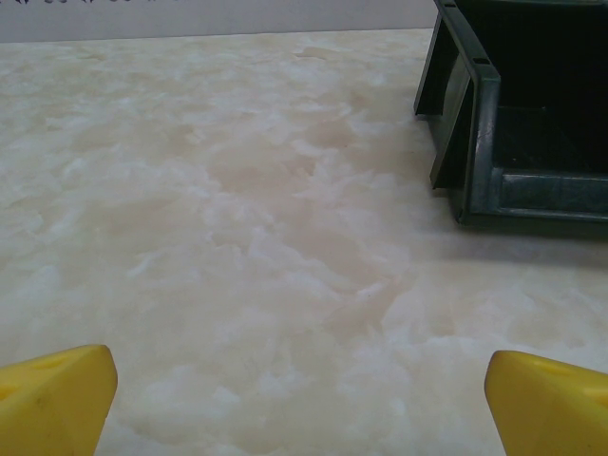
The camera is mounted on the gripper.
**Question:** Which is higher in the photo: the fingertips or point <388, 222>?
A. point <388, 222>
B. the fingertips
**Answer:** A

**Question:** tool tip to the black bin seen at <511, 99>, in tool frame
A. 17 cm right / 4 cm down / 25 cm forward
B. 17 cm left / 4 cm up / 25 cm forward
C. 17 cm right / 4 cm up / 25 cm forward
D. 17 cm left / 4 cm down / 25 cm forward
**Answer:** C

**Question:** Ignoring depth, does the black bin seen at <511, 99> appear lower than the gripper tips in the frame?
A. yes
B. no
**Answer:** B

